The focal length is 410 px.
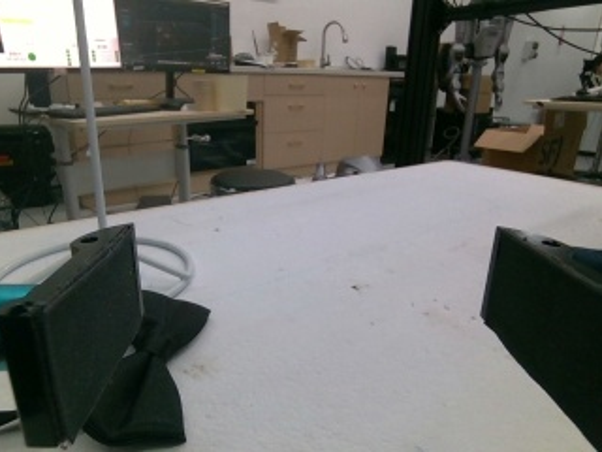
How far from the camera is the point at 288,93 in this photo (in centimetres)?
299.1

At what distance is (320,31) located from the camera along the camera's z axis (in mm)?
3402

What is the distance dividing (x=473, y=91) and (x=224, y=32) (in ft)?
7.974

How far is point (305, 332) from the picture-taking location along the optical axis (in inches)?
9.17

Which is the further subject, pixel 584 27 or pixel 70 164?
pixel 584 27

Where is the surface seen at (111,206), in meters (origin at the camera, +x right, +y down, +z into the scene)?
(-1.131, -0.118, 2.358)

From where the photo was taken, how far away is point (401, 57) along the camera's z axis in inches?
148.73

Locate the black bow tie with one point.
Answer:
[143,375]

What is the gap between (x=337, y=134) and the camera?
3.394 meters

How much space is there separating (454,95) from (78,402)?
392.7 cm

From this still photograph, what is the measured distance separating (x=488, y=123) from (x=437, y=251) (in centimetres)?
383.7

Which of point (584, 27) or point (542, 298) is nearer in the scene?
point (542, 298)

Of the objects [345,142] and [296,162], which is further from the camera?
[345,142]

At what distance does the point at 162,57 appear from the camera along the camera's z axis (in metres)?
1.771

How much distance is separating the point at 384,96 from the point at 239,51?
1.315 metres

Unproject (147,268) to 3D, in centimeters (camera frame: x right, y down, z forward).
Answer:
(-11.6, 3.2, 29.9)

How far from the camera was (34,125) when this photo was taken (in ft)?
7.424

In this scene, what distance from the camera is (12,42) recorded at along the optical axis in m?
1.295
